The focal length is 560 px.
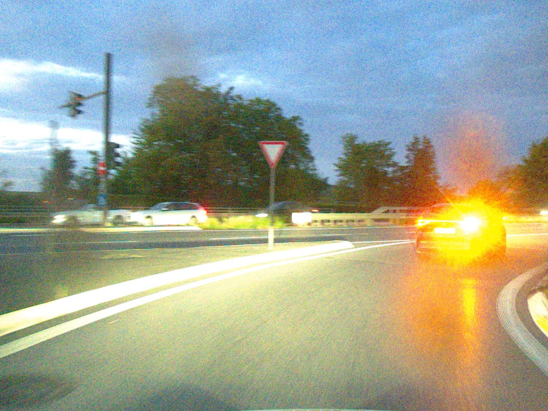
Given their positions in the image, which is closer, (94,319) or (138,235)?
(94,319)

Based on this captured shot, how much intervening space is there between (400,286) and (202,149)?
134ft

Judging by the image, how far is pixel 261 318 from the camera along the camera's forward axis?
7.50 m

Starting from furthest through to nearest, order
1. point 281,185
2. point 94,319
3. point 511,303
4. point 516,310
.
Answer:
1. point 281,185
2. point 511,303
3. point 516,310
4. point 94,319

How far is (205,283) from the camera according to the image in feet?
34.4

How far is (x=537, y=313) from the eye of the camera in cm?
823

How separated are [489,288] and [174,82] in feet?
145

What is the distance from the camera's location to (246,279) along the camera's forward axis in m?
11.2

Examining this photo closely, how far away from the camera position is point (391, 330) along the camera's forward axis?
708 cm

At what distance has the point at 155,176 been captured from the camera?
47.7 m

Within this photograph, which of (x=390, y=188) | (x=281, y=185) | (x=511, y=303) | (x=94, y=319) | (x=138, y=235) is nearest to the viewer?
(x=94, y=319)

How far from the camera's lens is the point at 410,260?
1568 cm

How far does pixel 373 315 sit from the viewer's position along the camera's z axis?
313 inches

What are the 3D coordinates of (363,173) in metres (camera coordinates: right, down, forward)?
(12.04, -4.17, 75.21)

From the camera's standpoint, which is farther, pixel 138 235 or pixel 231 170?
pixel 231 170

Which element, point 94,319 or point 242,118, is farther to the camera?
point 242,118

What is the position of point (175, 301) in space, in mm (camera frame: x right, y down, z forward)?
(-1493, 1388, 8570)

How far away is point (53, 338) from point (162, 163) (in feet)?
139

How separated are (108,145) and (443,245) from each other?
15.4 meters

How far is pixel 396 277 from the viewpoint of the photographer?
12081 millimetres

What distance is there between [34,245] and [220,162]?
31619 millimetres

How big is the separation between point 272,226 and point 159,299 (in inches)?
833

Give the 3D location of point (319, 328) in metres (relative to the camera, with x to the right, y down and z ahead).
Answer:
(0.57, 1.48, 7.06)
